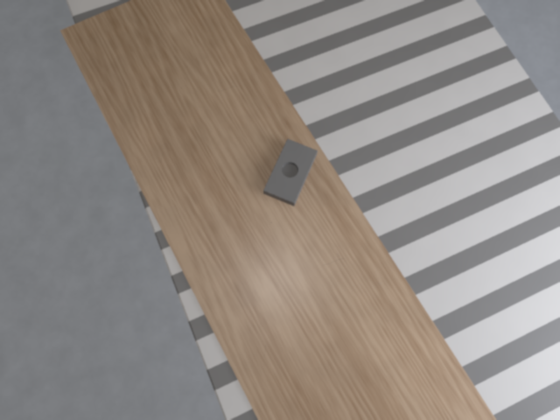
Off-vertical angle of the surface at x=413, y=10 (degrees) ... 90
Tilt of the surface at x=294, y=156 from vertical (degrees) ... 90
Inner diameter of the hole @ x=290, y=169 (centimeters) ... 1.9
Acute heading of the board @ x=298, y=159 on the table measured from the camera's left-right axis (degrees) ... 67
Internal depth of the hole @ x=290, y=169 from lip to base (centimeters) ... 0.6
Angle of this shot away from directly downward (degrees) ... 17
